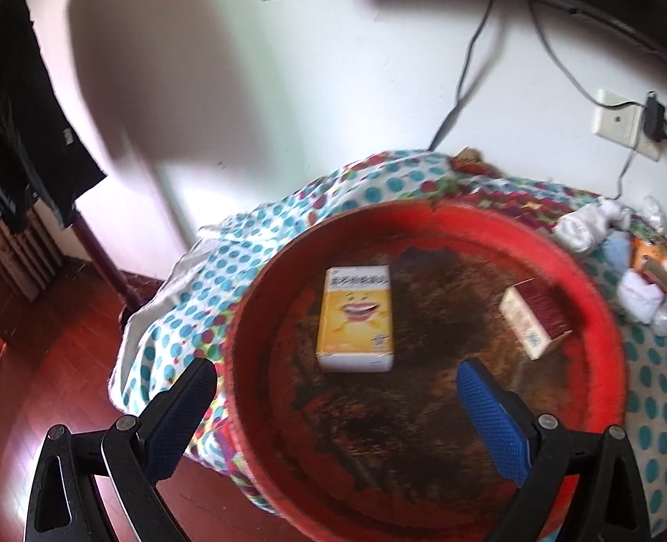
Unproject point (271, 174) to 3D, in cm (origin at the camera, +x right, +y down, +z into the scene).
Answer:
(-13.2, -20.6, 58.4)

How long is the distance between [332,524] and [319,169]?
546 millimetres

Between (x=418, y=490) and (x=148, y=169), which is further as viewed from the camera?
(x=148, y=169)

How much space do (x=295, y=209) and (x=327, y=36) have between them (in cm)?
31.8

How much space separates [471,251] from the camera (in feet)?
0.956

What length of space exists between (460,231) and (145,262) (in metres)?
1.216

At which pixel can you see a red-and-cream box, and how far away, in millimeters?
(533, 322), 189 millimeters

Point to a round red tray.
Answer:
(611, 334)

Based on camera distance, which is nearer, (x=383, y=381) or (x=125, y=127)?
(x=383, y=381)

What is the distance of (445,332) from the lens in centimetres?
22.7

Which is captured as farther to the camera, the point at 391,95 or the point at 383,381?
the point at 391,95

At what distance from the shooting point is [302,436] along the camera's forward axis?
179 mm

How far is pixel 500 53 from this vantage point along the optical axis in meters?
0.287

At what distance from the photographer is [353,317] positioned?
0.701 ft

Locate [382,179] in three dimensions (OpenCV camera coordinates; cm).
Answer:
(6.7, -12.4, 37.9)

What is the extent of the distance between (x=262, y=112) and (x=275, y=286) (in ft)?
1.306

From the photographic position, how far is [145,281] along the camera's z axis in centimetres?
114.7

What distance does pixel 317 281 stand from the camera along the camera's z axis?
286 mm

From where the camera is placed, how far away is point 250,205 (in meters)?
0.665
